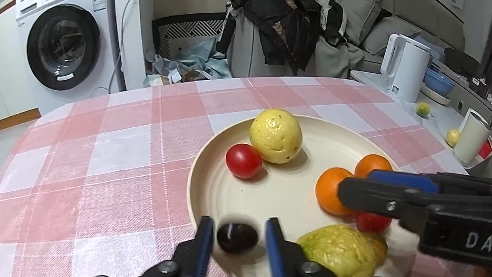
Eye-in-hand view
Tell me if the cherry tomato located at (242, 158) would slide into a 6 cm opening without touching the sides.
yes
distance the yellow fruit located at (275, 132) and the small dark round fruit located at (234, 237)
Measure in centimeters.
10.4
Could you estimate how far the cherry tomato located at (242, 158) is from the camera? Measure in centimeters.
18.6
